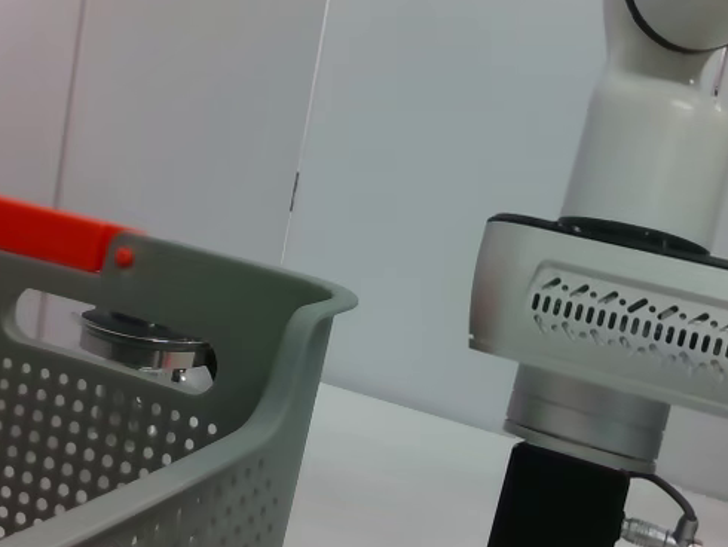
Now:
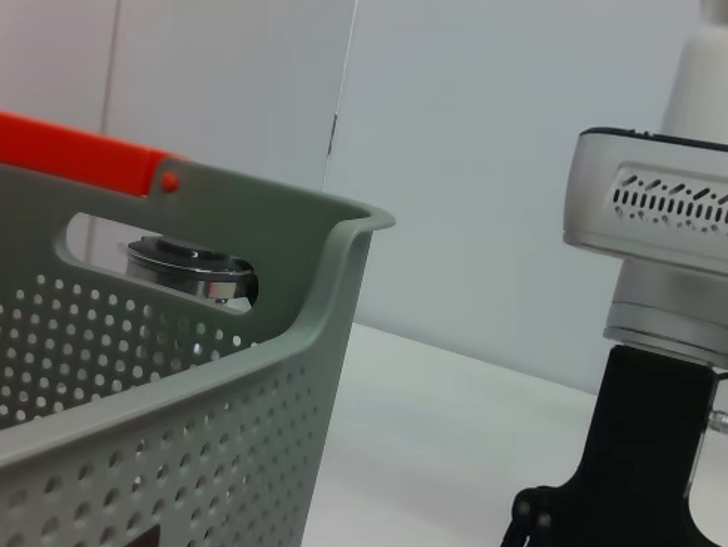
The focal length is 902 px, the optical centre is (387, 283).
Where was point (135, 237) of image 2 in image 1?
[90, 306]
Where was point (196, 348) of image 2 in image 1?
[151, 430]
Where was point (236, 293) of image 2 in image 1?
[195, 362]
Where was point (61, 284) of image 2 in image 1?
[10, 363]
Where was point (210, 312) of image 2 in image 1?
[166, 392]
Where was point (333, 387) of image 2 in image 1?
[294, 474]
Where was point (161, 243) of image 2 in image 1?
[116, 313]
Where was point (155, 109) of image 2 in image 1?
[112, 172]
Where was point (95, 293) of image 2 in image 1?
[45, 372]
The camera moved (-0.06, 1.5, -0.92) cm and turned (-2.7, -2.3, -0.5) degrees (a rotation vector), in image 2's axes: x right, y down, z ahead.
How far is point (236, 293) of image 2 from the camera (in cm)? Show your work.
Match in image 1: (195, 362)
Lens distortion: small
Corrected for the turn = (195, 362) rotated by (2.7, 2.3, 0.5) degrees = (233, 317)
Parallax in y = 317 − 293 = 24 px
Pixels from centre = 317 − 283 = 34 px
Depth = (focal length × move down − pixels from centre × move ahead) ÷ parallax = (902 × 1.5 − 34 × (-0.92)) ÷ 24 = (1353 − (-31.28)) ÷ 24 = 1384.28 ÷ 24 = 57.7 cm
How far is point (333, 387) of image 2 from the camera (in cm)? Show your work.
Match in image 1: (294, 474)
Lens distortion: small
Corrected for the turn = (294, 474) rotated by (2.7, 2.3, 0.5) degrees = (330, 429)
Parallax in y = 429 − 387 = 42 px
Pixels from centre = 429 − 283 = 146 px
Depth = (focal length × move down − pixels from centre × move ahead) ÷ parallax = (902 × 1.5 − 146 × (-0.92)) ÷ 42 = (1353 − (-134.32)) ÷ 42 = 1487.32 ÷ 42 = 35.4 cm
